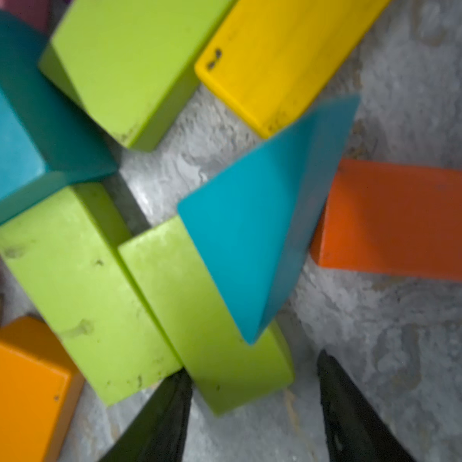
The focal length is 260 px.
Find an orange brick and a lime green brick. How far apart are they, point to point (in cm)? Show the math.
Orange brick: at (430, 223), depth: about 7.3 cm
Lime green brick: at (215, 316), depth: about 8.0 cm
Offset across the image: about 6.8 cm
Depth offset = 8.0 - 7.3 = 0.7 cm
Total distance = sqrt(offset across the image^2 + depth offset^2) = sqrt(6.8^2 + 0.7^2) = 6.8 cm
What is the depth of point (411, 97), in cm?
7.9
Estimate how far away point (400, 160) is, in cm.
8.2
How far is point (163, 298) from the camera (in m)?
0.078
